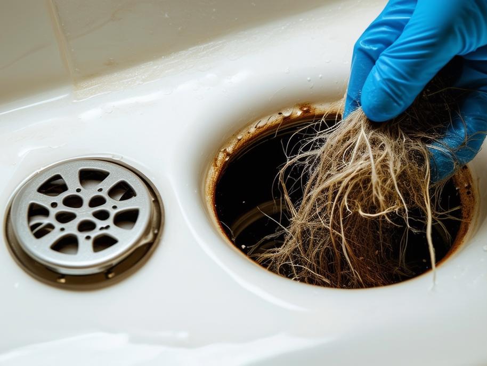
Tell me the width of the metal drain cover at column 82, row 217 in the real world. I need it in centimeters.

6.8 centimeters wide.

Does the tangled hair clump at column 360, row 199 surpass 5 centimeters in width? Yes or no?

Yes

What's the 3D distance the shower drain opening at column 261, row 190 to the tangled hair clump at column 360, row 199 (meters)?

It's about 0.084 meters.

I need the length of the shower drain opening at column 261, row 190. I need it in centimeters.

Around 13.6 centimeters long.

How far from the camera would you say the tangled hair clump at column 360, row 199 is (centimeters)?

Looks like 40.6 centimeters.

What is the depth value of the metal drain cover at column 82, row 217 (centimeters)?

Maybe 38.9 centimeters.

